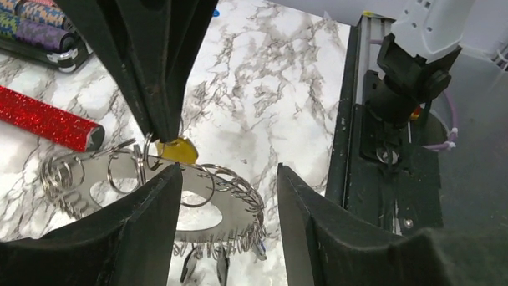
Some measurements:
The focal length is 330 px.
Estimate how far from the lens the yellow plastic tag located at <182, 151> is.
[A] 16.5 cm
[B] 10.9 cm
[A]
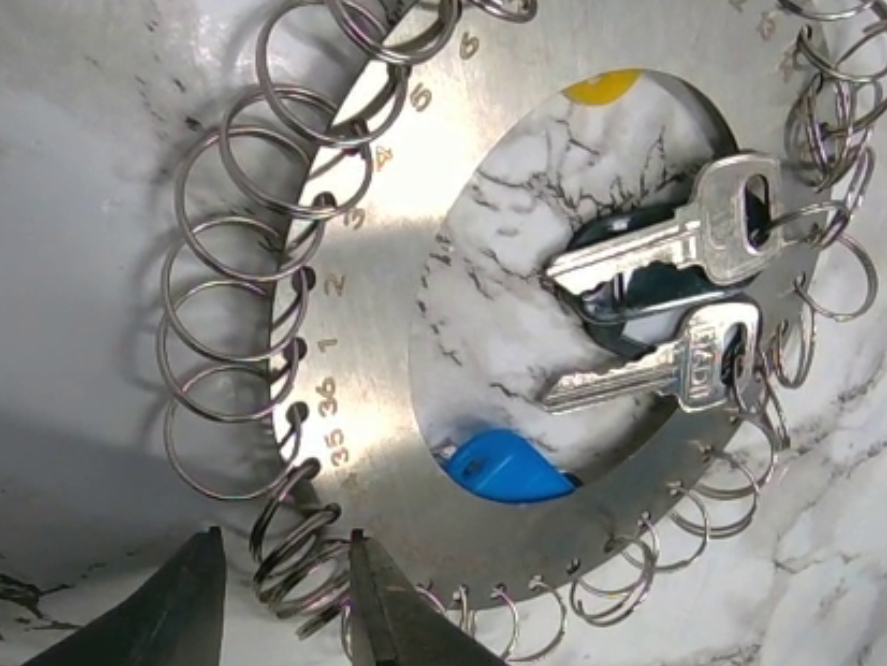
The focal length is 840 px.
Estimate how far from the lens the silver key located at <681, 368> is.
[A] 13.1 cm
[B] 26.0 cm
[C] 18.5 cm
[C]
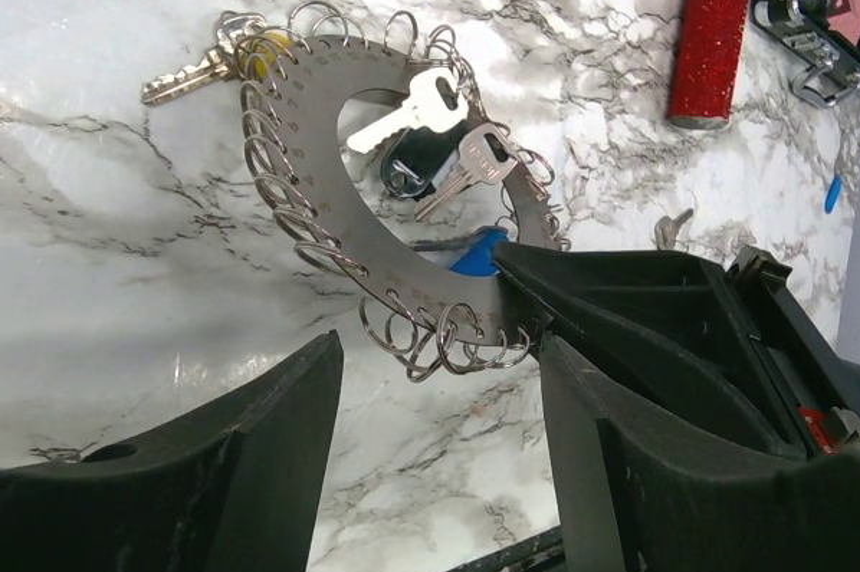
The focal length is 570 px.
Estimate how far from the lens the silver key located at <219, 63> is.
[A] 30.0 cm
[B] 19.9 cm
[B]
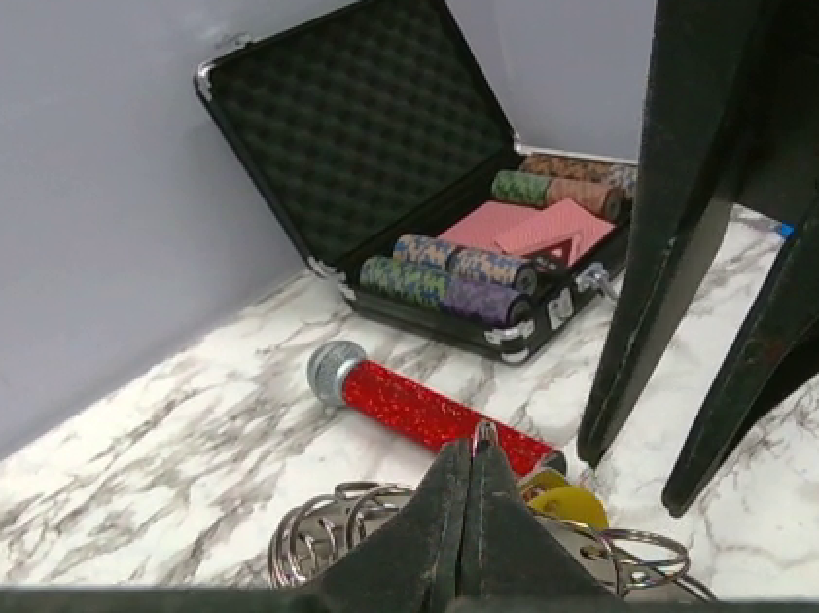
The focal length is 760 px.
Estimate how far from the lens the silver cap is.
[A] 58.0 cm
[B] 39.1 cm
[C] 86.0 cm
[A]
